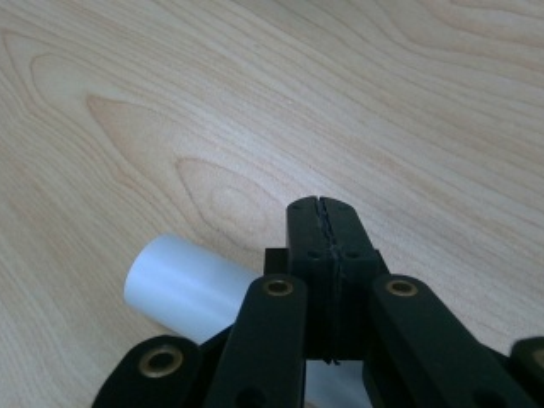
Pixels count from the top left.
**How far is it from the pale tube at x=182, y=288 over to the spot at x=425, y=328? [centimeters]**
6.4cm.

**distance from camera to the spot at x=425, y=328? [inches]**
2.3in.

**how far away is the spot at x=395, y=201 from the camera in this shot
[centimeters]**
12.4cm.

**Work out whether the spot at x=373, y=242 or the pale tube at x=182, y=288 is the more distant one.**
The spot at x=373, y=242.

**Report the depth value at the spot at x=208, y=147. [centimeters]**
14.5cm.

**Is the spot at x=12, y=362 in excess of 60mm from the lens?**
Yes.

